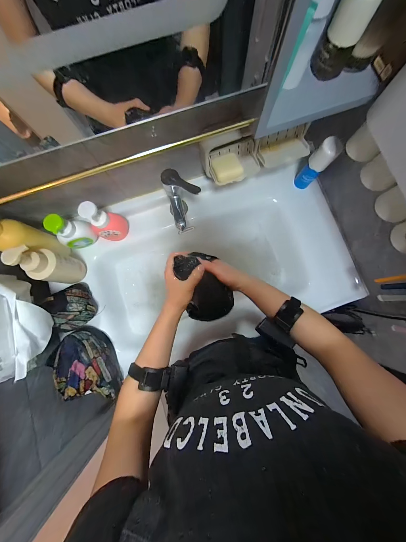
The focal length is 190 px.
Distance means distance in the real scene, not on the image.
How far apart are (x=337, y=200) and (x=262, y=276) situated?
1.055 feet

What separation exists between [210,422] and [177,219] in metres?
0.418

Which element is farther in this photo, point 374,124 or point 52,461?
point 52,461

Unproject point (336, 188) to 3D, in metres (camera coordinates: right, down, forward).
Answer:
(0.395, -0.245, 0.560)

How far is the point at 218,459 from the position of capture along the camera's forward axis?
19.1 cm

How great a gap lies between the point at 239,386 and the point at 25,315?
480 mm

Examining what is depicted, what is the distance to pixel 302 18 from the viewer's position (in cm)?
19.2

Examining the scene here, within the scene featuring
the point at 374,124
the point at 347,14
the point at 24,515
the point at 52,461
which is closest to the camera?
the point at 347,14

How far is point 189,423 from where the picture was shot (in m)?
0.231

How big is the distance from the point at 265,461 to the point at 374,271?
57.4cm

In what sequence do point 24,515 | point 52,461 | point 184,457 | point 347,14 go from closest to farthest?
point 184,457
point 347,14
point 24,515
point 52,461

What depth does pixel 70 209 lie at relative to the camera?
1.695ft

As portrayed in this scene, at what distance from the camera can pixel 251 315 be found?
531mm

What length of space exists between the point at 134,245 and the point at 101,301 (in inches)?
8.11

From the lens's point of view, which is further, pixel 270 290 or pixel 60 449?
pixel 60 449

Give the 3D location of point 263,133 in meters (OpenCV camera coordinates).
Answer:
(0.105, -0.237, 0.327)

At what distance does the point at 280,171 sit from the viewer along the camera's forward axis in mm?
597

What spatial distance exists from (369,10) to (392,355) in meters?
0.738

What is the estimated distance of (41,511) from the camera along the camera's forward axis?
0.401 meters

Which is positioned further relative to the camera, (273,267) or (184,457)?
(273,267)

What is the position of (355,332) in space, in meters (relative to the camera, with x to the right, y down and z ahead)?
(0.525, 0.211, 0.652)

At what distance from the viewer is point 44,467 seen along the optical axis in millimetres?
453

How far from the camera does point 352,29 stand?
271mm
